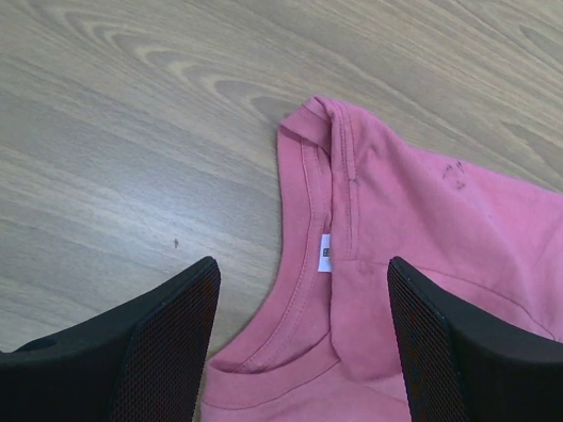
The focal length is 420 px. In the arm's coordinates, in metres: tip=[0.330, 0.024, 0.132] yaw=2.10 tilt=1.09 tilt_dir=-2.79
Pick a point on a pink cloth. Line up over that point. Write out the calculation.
Pink cloth: pixel (305, 390)
Where the gripper would land: (249, 272)
Error right in the image: about 0.037 m
Error up in the image: about -0.074 m
Image right, in the arm's axes = (cos(yaw), sin(yaw)) = (cos(2.10), sin(2.10)) = (-0.505, 0.863)
Image up, in the arm's axes = (-sin(yaw), cos(yaw)) = (-0.863, -0.505)
Move = error right * image right + error up * image up = 0.037 * (-0.505, 0.863) + (-0.074) * (-0.863, -0.505) = (0.045, 0.069) m
Goal = tip + move = (0.330, 0.024) + (0.045, 0.069) = (0.375, 0.093) m
Length of the move = sqrt(0.045^2 + 0.069^2) = 0.082 m
Lined up already (within 0.02 m)? 0.082 >= 0.02, so no
